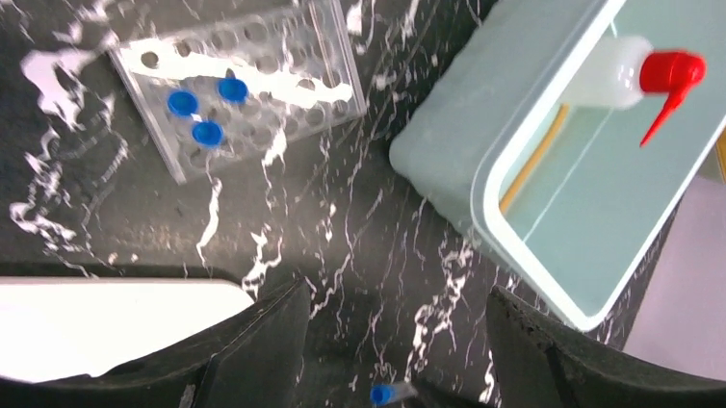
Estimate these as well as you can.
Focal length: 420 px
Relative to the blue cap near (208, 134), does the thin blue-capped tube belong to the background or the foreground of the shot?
The background.

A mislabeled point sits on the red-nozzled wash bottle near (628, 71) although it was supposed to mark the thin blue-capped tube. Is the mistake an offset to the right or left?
Right.

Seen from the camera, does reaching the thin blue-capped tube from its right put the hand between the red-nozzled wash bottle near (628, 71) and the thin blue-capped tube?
Yes.

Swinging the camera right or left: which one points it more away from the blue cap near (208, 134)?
Right.

